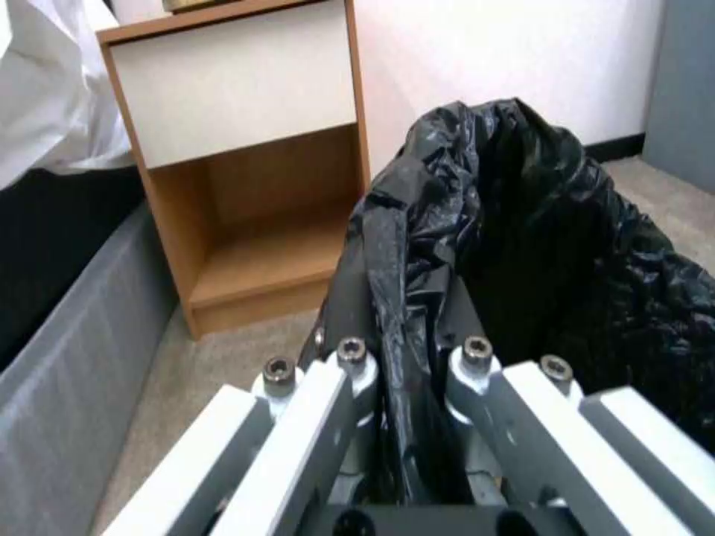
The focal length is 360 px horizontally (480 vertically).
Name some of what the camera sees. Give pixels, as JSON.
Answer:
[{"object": "black bag", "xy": [477, 246]}]

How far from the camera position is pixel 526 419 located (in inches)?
2.71

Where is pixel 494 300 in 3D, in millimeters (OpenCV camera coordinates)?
(80, 15, 211)

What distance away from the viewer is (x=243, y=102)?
1.952 ft

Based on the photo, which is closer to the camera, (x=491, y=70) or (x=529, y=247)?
(x=529, y=247)

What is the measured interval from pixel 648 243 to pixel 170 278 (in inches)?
34.08

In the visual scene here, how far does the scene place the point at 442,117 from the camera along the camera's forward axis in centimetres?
16.1

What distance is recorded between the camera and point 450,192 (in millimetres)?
142

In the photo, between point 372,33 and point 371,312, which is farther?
point 372,33

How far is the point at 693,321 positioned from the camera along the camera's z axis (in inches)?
7.38

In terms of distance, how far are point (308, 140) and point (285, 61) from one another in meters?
0.35

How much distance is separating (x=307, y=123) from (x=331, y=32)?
0.11 metres

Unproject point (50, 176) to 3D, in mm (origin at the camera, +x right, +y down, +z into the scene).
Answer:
(-464, -101, 545)

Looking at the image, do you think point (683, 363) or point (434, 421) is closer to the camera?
point (434, 421)

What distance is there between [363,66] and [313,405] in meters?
0.92

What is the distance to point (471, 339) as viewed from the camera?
89mm

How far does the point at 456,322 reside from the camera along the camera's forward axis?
0.320 ft

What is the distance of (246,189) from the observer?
953 mm
